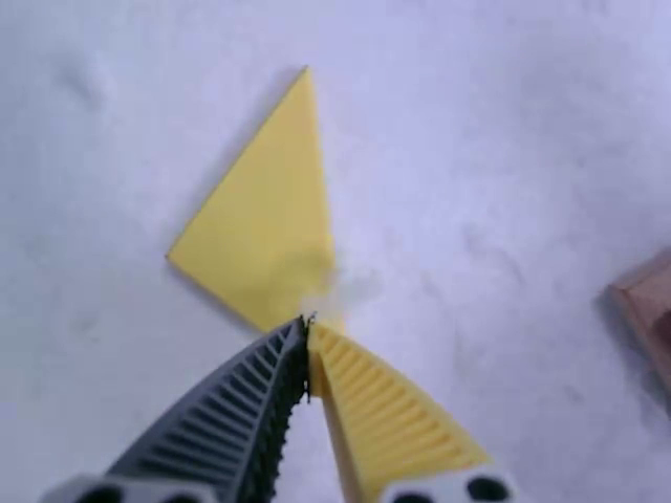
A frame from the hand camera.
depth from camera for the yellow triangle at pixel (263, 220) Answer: Approximately 13.9cm.
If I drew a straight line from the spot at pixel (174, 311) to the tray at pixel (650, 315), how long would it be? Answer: Approximately 14.8cm.
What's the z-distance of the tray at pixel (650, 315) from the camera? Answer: Approximately 14.8cm.
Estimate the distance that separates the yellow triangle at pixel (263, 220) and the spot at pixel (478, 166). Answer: Approximately 6.7cm.
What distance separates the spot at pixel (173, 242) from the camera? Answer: Approximately 14.5cm.
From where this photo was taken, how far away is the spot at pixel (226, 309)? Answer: Approximately 14.8cm.
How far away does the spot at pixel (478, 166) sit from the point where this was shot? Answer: Approximately 14.4cm.
